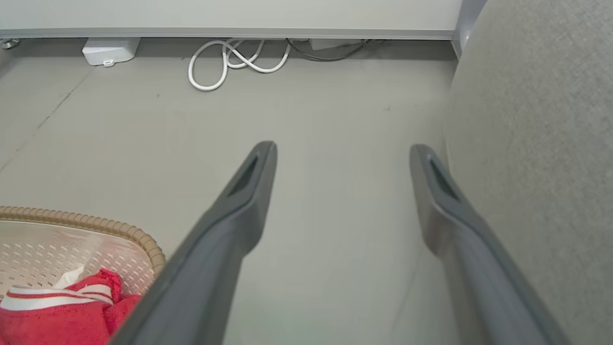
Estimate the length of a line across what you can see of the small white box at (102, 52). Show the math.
True size ≈ 10.0 cm
Edges: (83, 52), (135, 52)
Size in the image = 135 - 83 = 52 px
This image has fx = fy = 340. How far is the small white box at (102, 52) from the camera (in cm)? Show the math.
Depth = focal length · true size / size in the image = 340 · 10.0 / 52 = 65.4 cm
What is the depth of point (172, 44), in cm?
73.5
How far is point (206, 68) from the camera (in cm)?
67.6
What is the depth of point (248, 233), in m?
0.082
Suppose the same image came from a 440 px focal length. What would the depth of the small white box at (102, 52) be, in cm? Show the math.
Depth = focal length · true size / size in the image = 440 · 10.0 / 52 = 84.6 cm
